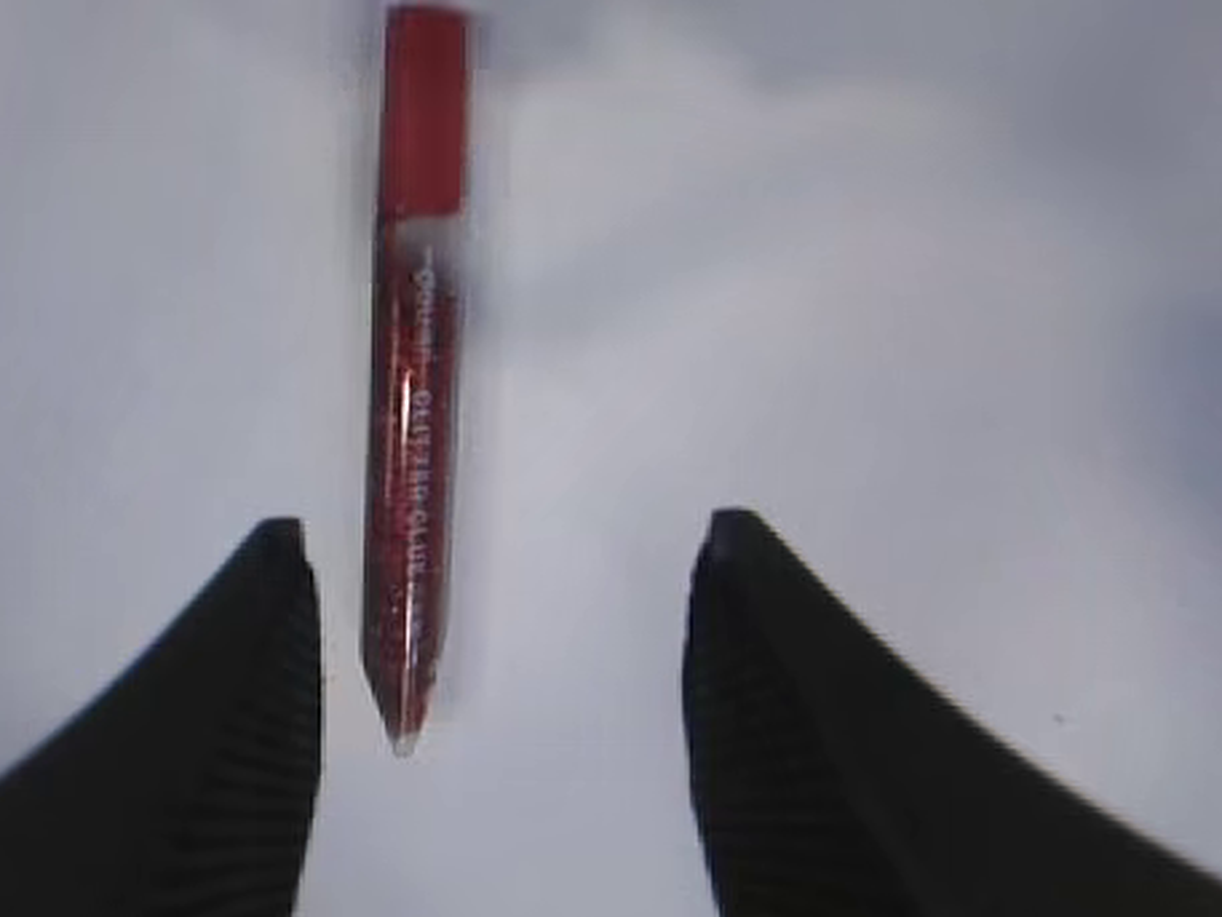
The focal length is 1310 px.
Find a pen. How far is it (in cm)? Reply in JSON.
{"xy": [415, 437], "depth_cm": 21.8}
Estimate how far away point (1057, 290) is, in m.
0.210
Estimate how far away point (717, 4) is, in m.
0.208
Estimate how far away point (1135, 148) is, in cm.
20.3
